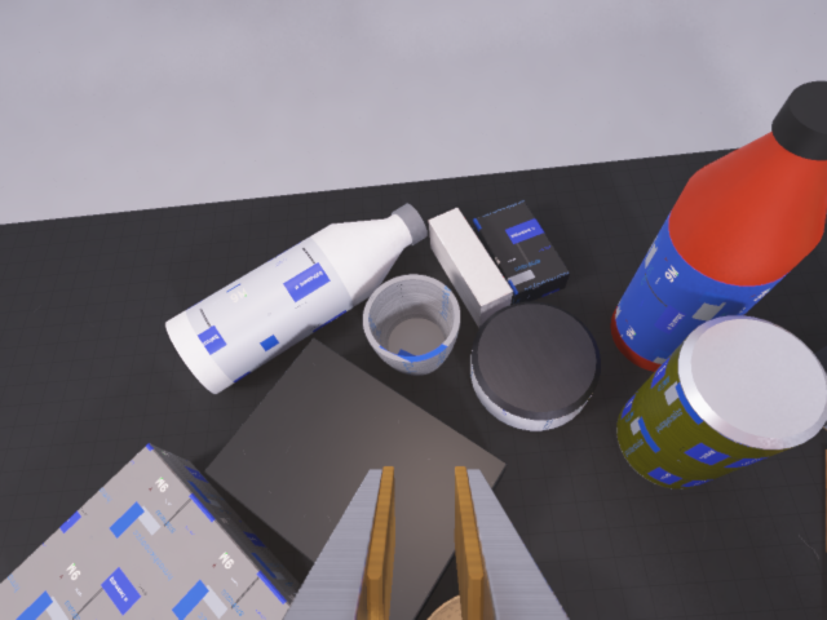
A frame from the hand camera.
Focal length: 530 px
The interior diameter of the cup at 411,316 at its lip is 2.3 inches.
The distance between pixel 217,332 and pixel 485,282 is 7.3 inches.
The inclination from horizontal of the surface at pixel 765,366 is 0°.
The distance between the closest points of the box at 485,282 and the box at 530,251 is 0.2 inches.
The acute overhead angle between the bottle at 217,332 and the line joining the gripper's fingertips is 35°.
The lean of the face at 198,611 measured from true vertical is 90°.
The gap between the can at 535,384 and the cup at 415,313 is 0.5 inches.
